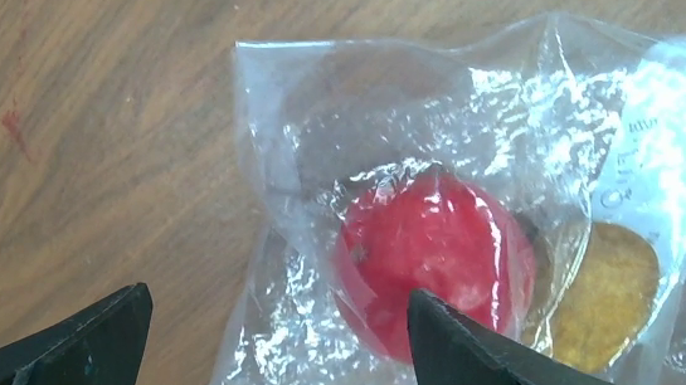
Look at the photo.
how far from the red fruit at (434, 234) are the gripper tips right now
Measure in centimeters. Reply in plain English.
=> The red fruit at (434, 234) lies roughly 5.7 centimeters from the fingertips.
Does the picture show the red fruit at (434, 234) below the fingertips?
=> No.
